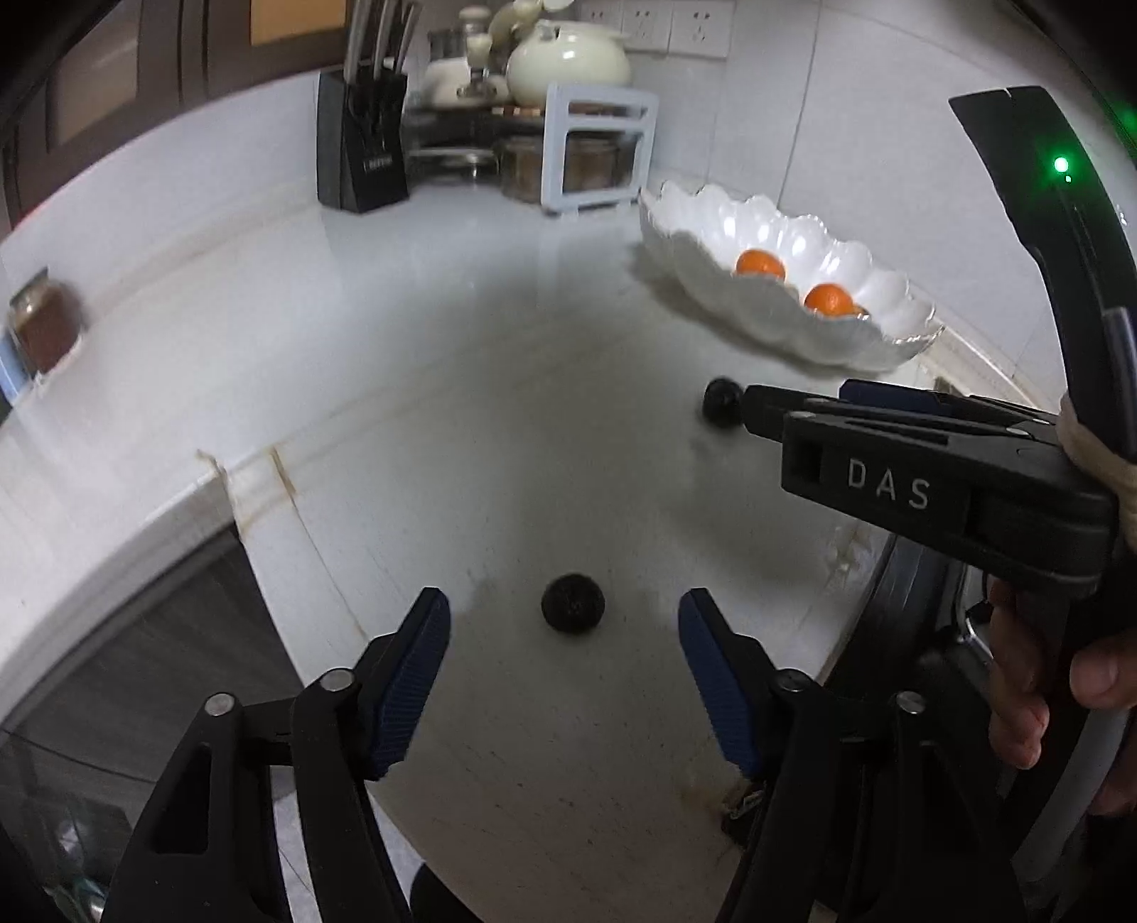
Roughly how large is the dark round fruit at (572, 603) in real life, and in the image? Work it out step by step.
Real size ~ 2.2 cm
Edges: (541, 603), (604, 603)
Size in pixels = 604 - 541 = 63 px
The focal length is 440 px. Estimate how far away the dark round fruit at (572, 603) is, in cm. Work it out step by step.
Distance = focal length * real size / size in pixels = 440 * 2.2 / 63 = 15.4 cm
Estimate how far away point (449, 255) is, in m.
0.36
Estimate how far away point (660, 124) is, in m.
0.44
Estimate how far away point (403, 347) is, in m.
0.26
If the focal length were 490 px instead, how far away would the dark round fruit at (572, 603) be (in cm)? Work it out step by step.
Distance = focal length * real size / size in pixels = 490 * 2.2 / 63 = 17.1 cm
